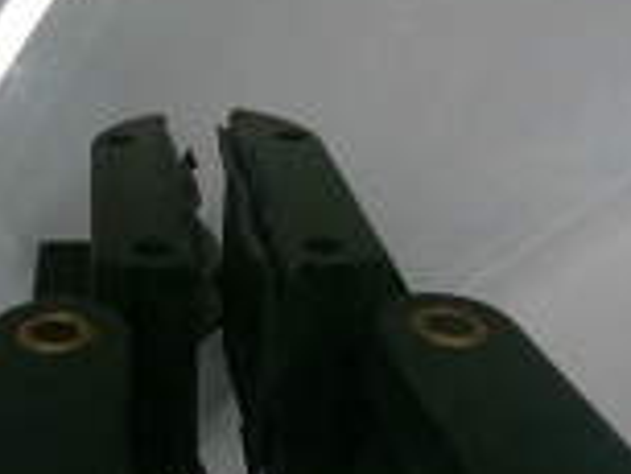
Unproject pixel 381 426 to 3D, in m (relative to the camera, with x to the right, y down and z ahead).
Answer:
(0.005, 0.016, 0.078)

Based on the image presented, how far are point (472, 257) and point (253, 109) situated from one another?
0.112ft

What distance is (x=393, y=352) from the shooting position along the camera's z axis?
0.249 feet

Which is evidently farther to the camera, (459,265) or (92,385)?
(459,265)

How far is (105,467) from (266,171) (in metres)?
0.043

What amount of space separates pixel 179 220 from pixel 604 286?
0.197 feet

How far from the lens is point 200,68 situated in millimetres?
122

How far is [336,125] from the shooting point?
0.402ft

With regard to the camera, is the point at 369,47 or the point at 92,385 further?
the point at 369,47

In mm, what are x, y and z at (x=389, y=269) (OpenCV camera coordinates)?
(6, 3, 84)

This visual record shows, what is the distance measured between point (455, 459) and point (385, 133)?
6.4 centimetres

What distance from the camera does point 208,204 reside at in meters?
0.107

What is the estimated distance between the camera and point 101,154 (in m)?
0.096

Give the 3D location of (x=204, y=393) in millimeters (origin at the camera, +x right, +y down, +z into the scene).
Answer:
(-13, 18, 102)

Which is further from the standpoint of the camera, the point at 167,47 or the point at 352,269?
the point at 167,47

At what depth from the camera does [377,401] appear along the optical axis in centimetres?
7.8

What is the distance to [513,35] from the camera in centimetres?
12.9

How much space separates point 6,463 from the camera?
0.059 metres

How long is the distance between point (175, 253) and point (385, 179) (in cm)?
4.6

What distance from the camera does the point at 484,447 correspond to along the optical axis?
66mm
